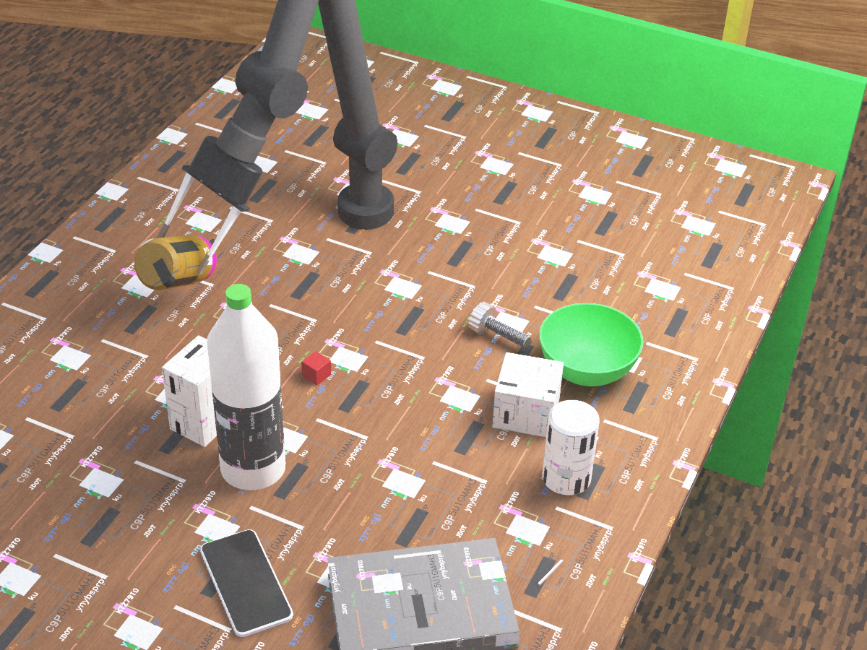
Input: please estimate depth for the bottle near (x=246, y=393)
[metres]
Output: 1.84 m
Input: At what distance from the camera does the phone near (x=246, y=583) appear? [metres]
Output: 1.83 m
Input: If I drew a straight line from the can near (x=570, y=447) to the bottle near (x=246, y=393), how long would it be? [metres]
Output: 0.42 m
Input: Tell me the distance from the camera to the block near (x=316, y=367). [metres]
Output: 2.09 m
